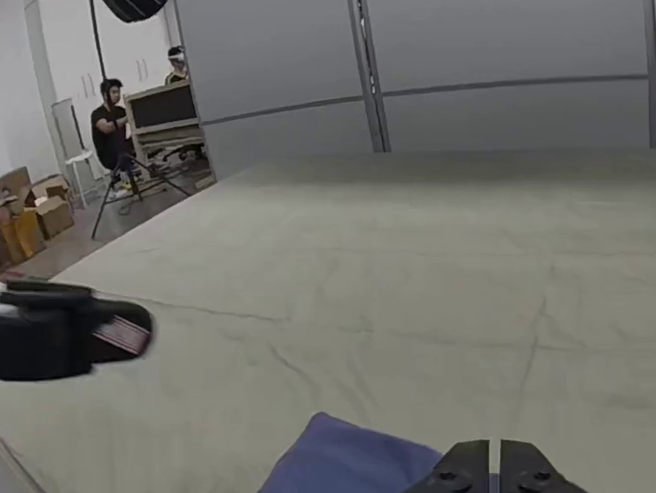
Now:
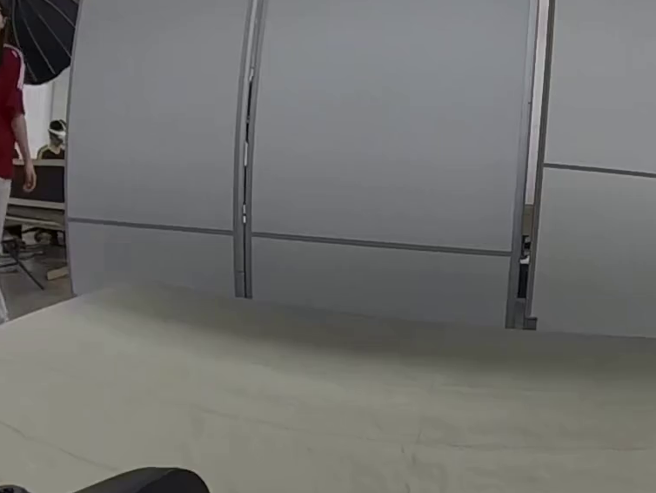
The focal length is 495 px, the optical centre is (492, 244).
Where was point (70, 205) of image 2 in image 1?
[202, 113]
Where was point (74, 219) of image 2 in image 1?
[208, 122]
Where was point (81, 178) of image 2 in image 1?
[206, 84]
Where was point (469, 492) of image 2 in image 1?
[609, 299]
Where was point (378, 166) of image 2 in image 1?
[497, 6]
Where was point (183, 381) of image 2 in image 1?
[320, 231]
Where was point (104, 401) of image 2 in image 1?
[243, 261]
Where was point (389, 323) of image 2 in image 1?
[526, 154]
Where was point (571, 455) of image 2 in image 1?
out of view
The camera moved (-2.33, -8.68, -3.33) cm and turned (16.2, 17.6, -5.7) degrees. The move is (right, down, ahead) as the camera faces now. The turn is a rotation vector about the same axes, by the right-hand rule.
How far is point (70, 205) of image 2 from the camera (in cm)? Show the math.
In image 1: (202, 113)
Lens distortion: too large to triangulate
Depth by eye ≈ 165.2 cm
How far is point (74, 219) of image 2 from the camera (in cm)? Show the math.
In image 1: (208, 122)
Lens distortion: too large to triangulate
Depth by eye ≈ 165.9 cm
